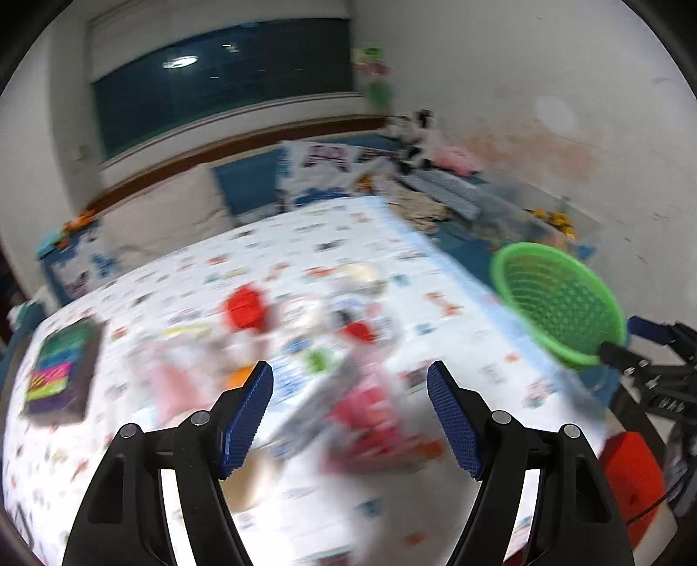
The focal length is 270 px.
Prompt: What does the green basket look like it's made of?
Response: Plastic

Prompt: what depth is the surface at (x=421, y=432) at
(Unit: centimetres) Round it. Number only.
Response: 22

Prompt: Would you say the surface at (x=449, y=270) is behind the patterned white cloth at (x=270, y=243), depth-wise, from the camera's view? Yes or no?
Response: no

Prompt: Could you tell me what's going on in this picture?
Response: A robot's dark gripper reaches over a table with a patterned white cover and a pile of blurry packaged items, with a cushioned bench and a window behind it.

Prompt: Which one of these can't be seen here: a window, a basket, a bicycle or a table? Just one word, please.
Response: Bicycle

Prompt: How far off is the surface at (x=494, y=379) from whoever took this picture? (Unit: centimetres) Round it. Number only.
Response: 25

